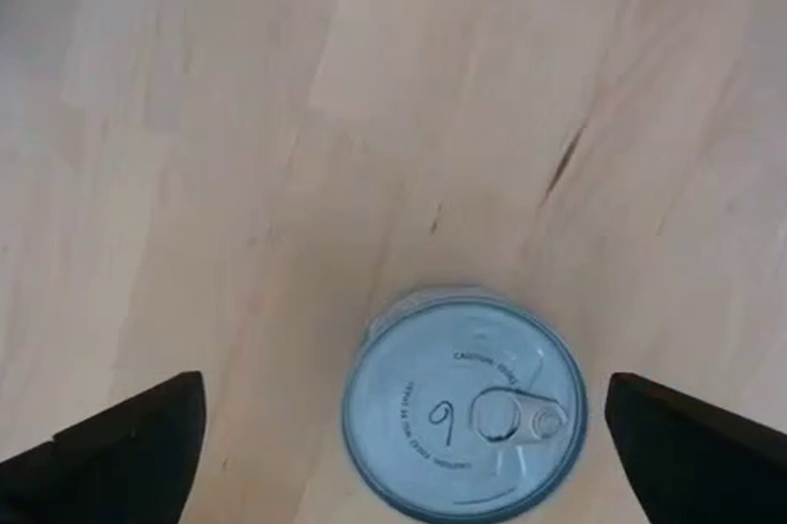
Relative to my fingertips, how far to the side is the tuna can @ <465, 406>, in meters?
right by 0.029
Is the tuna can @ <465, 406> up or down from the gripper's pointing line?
down
